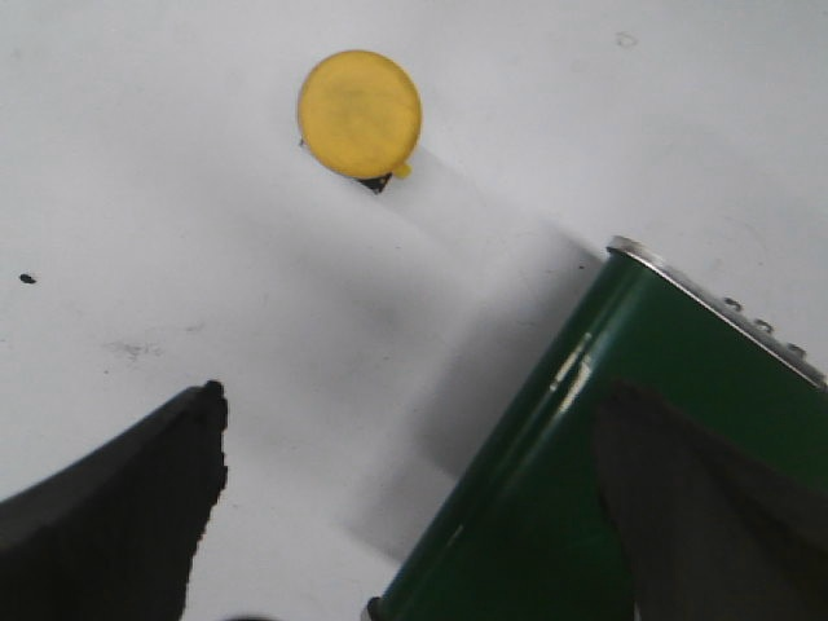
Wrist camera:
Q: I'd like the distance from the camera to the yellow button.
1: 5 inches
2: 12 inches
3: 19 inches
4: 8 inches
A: 4
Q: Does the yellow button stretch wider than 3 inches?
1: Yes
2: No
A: 2
